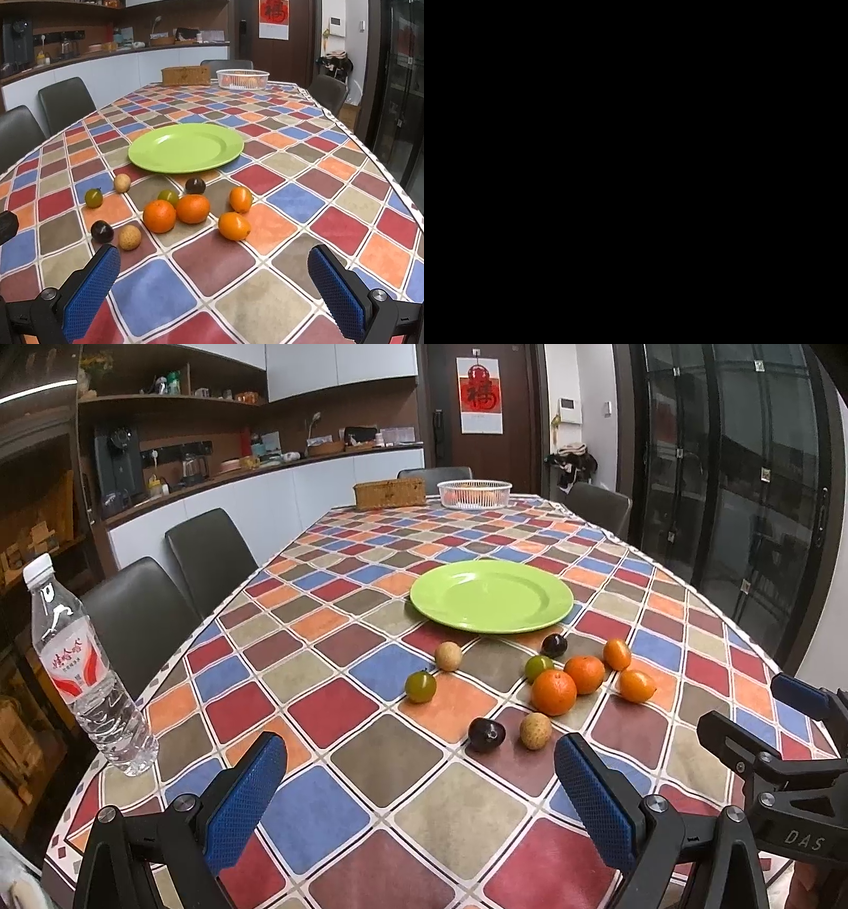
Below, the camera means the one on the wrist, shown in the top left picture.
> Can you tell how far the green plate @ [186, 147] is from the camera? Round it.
45 centimetres, roughly.
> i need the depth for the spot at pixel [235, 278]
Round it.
Close to 21 centimetres.
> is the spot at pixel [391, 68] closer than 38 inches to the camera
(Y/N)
N
